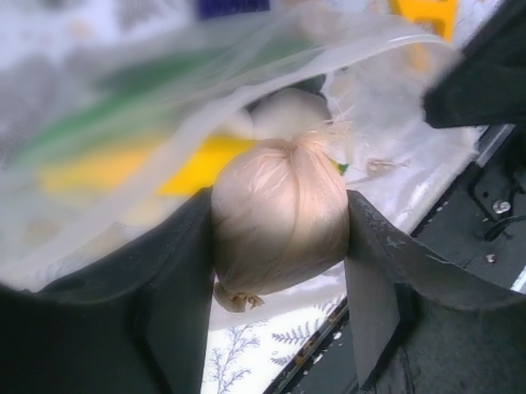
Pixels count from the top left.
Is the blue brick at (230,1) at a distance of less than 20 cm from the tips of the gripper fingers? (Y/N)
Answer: N
